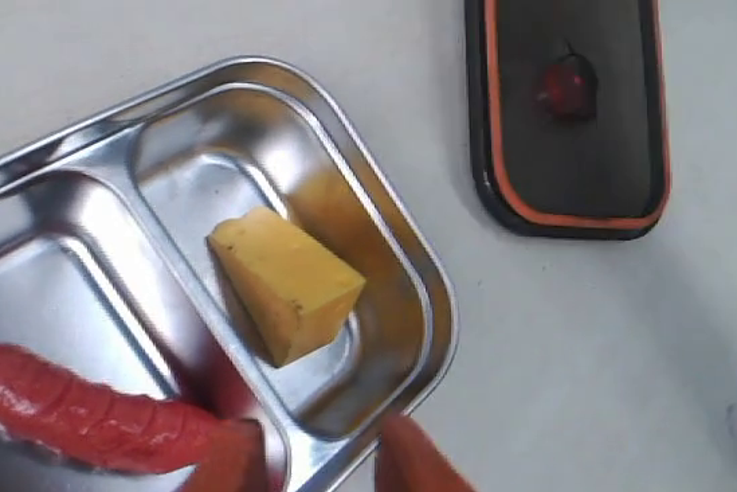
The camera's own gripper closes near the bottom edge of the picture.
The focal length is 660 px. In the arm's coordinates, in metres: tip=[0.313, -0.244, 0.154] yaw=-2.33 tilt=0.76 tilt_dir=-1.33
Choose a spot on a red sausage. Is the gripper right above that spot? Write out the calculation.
Red sausage: pixel (23, 395)
Where the gripper would land: (139, 467)
Error right in the image ≈ -0.041 m
Error up in the image ≈ 0.023 m
Image right, in the arm's axes = (cos(yaw), sin(yaw)) = (cos(-2.33), sin(-2.33)) = (-0.688, -0.725)
Image up, in the arm's axes = (-sin(yaw), cos(yaw)) = (0.725, -0.688)
Move = error right × image right + error up × image up = -0.041 × (-0.688, -0.725) + 0.023 × (0.725, -0.688) = (0.045, 0.014) m
Target = tip + move = (0.313, -0.244) + (0.045, 0.014) = (0.358, -0.230) m
Length of the move = √(0.045² + 0.014²) = 0.047 m
Lined up (within 0.02 m)? 0.047 ≥ 0.02, so no
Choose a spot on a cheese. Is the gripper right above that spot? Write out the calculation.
Cheese: pixel (297, 289)
Where the gripper would land: (139, 467)
Error right in the image ≈ 0.054 m
Error up in the image ≈ 0.069 m
Image right, in the arm's axes = (cos(yaw), sin(yaw)) = (cos(-2.33), sin(-2.33)) = (-0.688, -0.725)
Image up, in the arm's axes = (-sin(yaw), cos(yaw)) = (0.725, -0.688)
Move = error right × image right + error up × image up = 0.054 × (-0.688, -0.725) + 0.069 × (0.725, -0.688) = (0.013, -0.087) m
Target = tip + move = (0.313, -0.244) + (0.013, -0.087) = (0.326, -0.331) m
Length of the move = √(0.013² + (-0.087)²) = 0.088 m
Lined up (within 0.02 m)? 0.088 ≥ 0.02, so no
